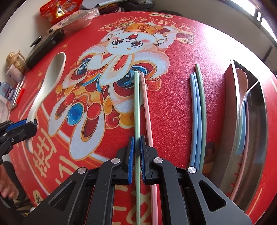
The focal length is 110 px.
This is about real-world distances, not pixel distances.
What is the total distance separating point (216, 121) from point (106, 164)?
0.490 feet

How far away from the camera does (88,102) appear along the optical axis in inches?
6.18

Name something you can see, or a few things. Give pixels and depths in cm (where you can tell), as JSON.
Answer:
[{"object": "green chopstick", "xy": [136, 103], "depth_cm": 14.0}, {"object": "pink chopstick", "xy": [146, 107], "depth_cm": 13.7}, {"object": "steel tray", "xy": [256, 138]}]

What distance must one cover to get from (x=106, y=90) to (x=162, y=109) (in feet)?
0.29

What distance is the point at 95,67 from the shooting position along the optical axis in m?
0.19

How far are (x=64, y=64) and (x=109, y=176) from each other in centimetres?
13.4

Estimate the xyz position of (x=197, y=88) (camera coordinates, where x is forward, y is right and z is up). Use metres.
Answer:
(0.137, 0.090, 0.039)

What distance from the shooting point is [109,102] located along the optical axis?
152 mm

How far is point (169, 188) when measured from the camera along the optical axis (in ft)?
0.16

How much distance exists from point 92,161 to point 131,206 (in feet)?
0.26

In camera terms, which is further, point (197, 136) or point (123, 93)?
point (123, 93)

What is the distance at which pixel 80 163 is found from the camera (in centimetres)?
12.4

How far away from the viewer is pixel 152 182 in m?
0.07

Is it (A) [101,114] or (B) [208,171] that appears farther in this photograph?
(A) [101,114]

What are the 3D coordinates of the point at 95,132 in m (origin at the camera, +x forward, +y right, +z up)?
(0.138, -0.057, -0.024)

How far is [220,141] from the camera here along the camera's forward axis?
0.11 m

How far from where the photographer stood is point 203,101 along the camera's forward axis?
0.13 metres
